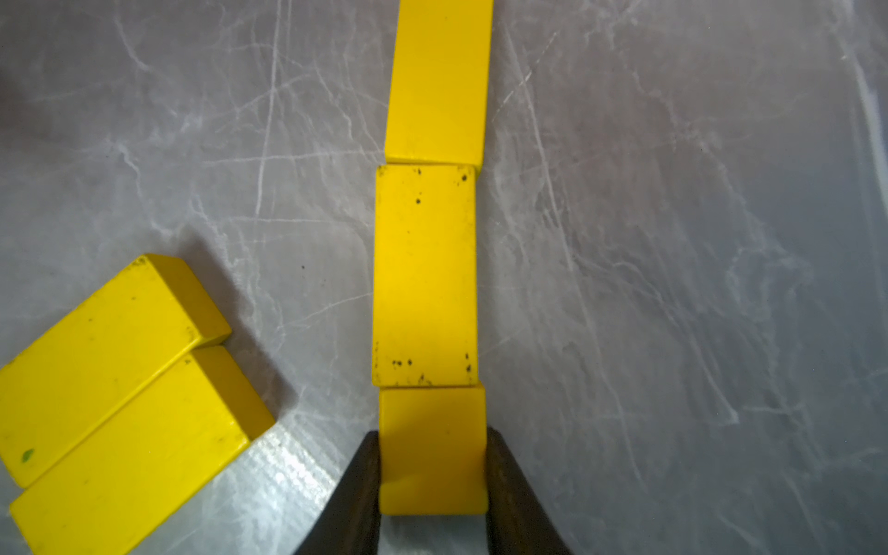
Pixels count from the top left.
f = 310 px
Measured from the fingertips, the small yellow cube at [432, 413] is 1.5 cm away.
